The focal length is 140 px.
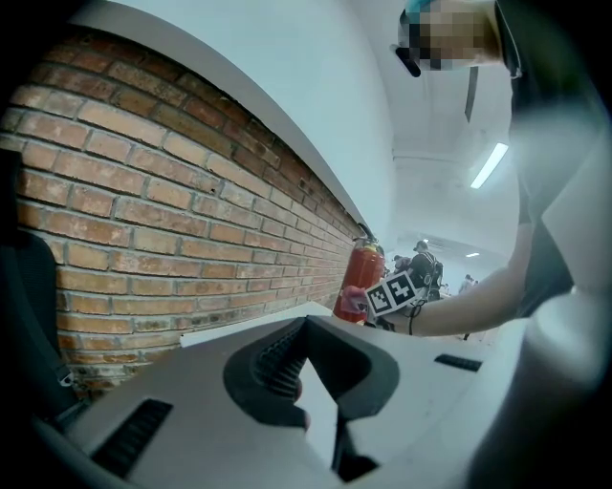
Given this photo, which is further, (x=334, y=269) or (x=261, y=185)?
(x=334, y=269)

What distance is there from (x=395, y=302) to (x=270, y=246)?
465 mm

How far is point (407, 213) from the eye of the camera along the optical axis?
3509mm

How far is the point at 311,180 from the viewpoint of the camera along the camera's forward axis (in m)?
0.673

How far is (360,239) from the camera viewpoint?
1.782 ft

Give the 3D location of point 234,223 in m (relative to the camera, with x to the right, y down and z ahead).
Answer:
(-0.224, -0.068, 0.423)

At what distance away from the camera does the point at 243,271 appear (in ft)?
1.594

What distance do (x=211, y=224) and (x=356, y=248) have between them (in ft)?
1.600

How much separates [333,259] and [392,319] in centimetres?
85.3

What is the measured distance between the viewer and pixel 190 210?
0.309m

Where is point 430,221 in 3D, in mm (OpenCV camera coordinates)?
(3428, -675, 3234)

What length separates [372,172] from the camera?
1026mm

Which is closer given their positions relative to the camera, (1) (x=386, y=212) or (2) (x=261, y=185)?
(2) (x=261, y=185)

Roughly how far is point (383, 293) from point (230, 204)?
0.463 metres

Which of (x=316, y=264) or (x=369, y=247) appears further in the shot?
(x=316, y=264)

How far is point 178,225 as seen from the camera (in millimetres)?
292

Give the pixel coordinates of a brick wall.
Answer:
[173,192]

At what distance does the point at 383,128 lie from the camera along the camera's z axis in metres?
1.160
